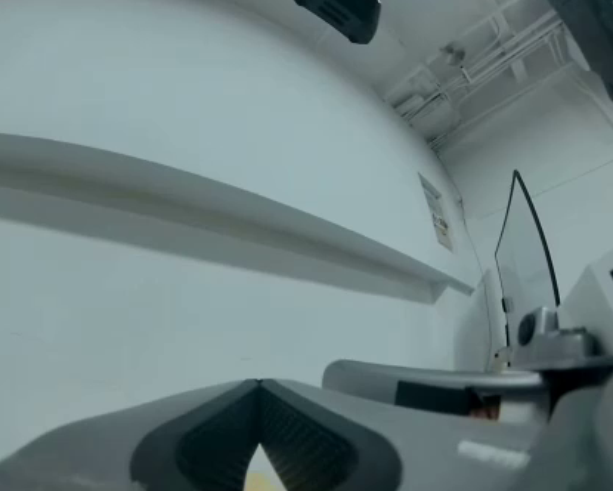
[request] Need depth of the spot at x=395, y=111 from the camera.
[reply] Depth: 74.6 inches.
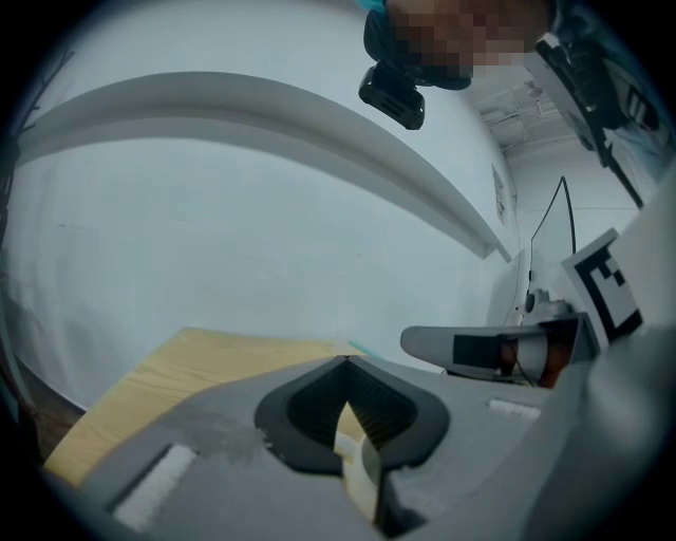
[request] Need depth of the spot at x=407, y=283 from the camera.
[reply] Depth: 26.8 inches.
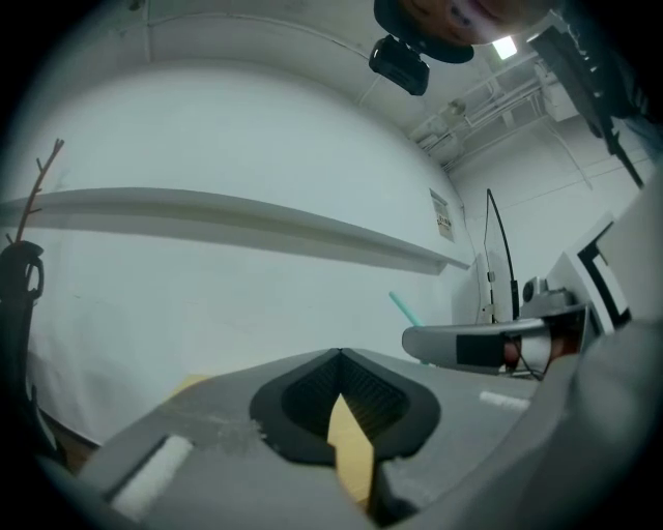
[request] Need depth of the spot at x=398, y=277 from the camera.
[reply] Depth: 41.2 inches.
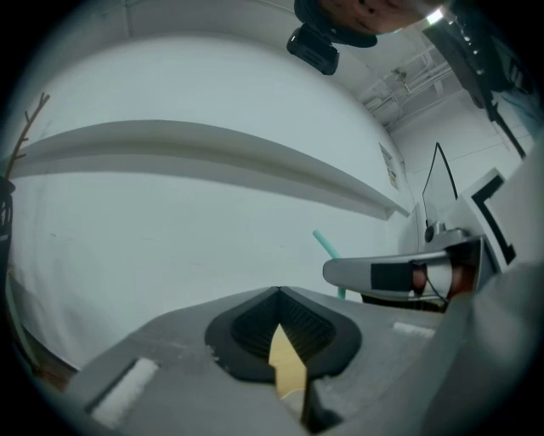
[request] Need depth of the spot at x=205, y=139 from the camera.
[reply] Depth: 16.7 inches.
